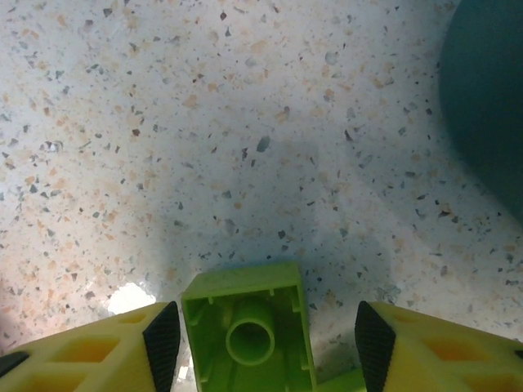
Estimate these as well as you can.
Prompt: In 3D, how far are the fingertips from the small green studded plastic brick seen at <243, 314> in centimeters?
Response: 1.0 cm

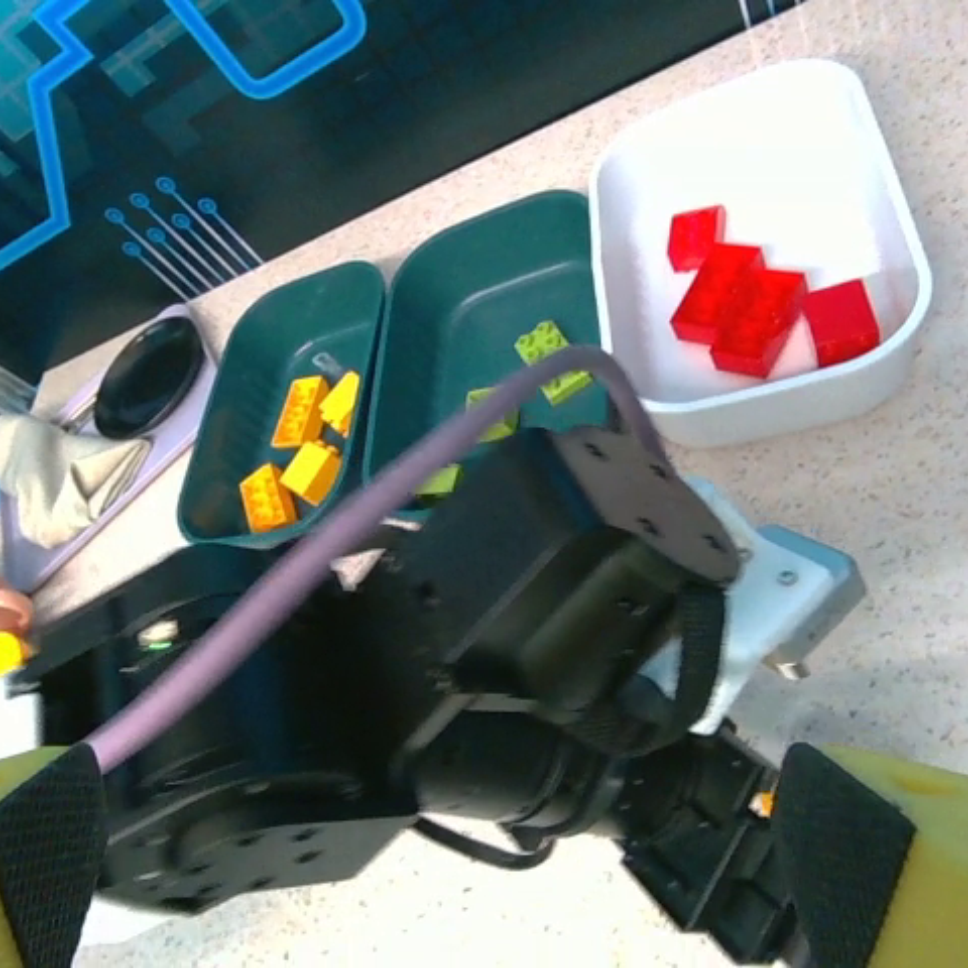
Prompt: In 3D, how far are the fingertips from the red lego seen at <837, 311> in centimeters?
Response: 42.0 cm

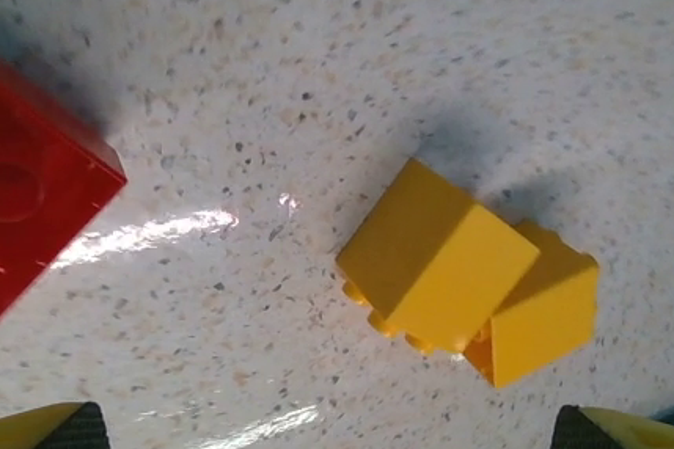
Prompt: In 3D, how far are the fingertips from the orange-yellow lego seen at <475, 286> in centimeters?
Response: 8.2 cm

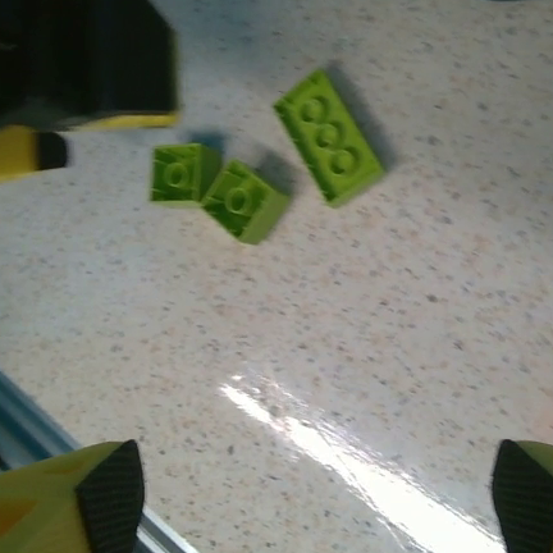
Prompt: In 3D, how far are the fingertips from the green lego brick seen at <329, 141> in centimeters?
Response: 18.7 cm

